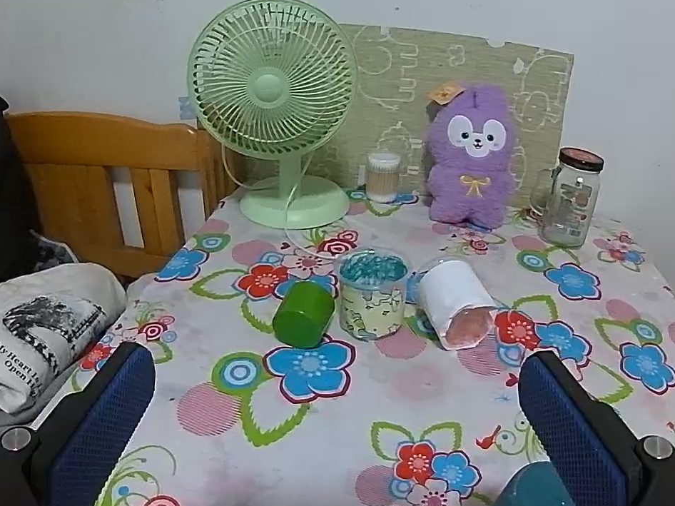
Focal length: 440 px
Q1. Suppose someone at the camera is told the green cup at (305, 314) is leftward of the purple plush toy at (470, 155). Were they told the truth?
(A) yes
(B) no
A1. A

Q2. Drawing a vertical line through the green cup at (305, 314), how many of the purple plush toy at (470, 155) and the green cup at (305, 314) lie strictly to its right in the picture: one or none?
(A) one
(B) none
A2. A

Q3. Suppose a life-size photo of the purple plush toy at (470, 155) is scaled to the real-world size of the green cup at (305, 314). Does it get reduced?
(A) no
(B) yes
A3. B

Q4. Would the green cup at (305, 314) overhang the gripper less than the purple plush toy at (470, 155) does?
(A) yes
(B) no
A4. A

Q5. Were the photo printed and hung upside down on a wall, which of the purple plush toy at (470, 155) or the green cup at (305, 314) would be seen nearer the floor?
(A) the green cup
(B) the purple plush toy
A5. B

